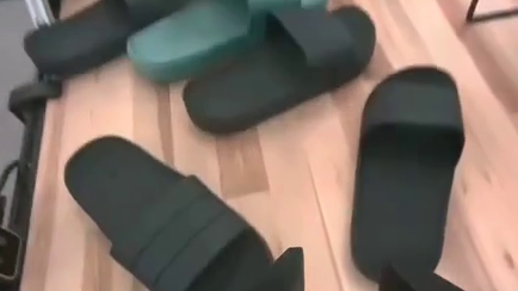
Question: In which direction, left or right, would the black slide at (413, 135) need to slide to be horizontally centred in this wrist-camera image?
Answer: left

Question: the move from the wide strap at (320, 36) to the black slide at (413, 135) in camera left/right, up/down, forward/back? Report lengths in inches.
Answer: right by 3.1 inches, down by 4.5 inches, back by 2.7 inches

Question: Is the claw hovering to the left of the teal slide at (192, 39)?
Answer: nope

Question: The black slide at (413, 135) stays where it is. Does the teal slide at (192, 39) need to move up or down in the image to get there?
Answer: down

